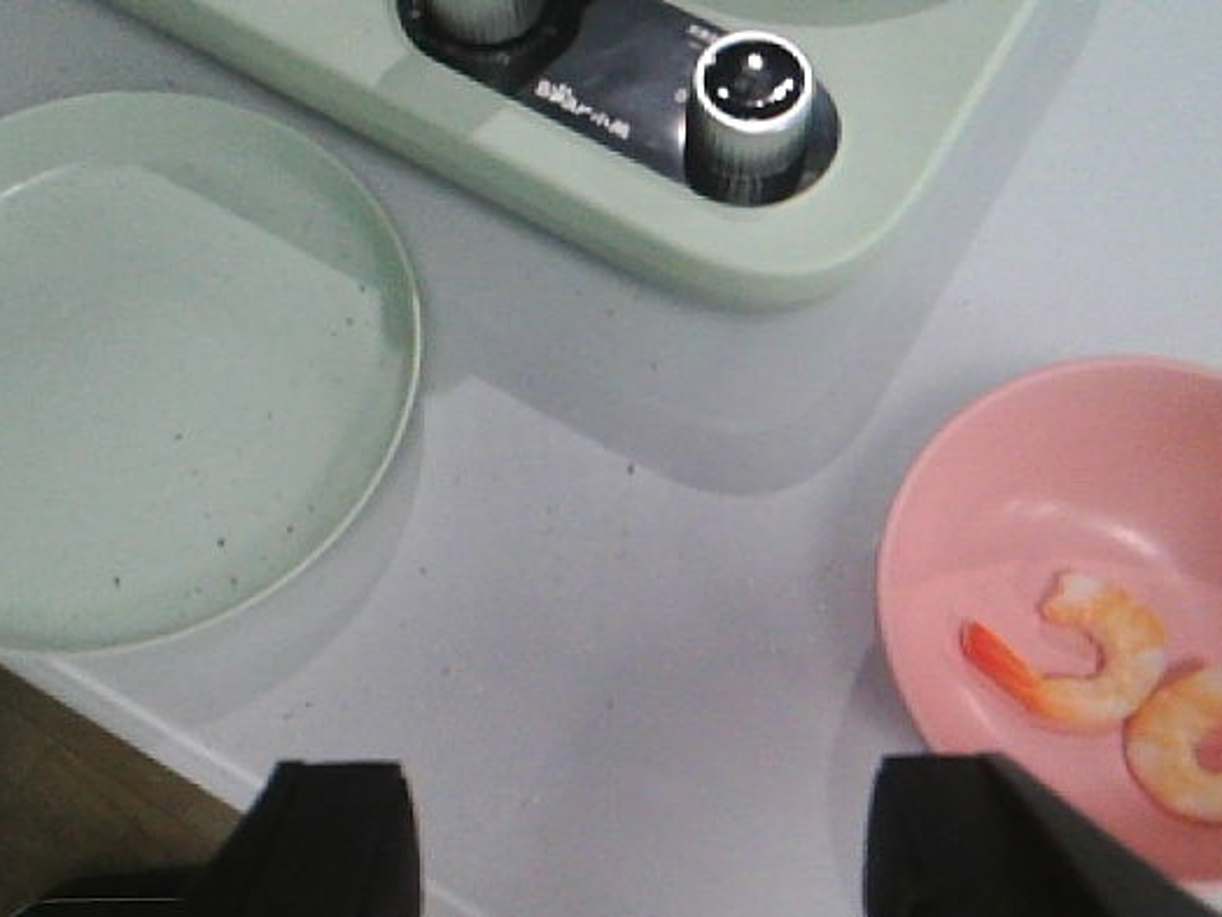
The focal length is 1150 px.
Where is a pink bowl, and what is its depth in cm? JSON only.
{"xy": [1153, 477], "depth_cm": 31.9}
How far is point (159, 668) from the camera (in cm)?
33.4
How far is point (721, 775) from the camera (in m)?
0.325
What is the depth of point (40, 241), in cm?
37.2
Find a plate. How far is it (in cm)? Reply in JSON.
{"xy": [148, 316], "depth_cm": 36.3}
